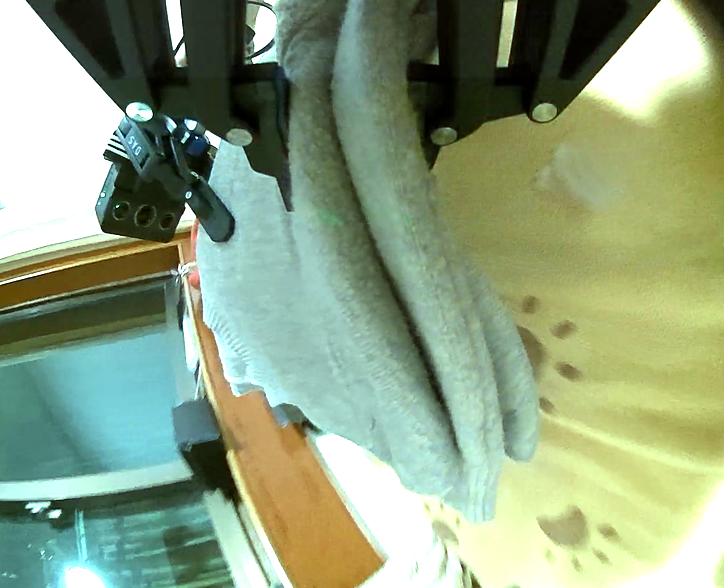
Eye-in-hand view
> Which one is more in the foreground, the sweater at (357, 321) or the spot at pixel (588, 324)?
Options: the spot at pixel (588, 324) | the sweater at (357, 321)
the sweater at (357, 321)
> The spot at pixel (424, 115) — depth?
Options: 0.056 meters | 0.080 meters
0.080 meters
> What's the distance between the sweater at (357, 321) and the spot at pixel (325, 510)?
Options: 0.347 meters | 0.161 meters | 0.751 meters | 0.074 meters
0.347 meters
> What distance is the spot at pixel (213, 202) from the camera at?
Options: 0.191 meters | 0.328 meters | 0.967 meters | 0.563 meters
0.191 meters
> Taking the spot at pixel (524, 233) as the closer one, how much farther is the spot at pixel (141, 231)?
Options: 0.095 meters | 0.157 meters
0.095 meters
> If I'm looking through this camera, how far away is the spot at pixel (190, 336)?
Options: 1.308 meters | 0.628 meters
0.628 meters
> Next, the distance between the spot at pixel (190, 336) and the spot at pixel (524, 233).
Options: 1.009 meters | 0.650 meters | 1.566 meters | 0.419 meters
0.650 meters
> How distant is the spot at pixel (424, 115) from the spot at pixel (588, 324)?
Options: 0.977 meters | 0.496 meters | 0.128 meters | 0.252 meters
0.128 meters
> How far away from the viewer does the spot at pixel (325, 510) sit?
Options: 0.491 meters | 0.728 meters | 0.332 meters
0.332 meters
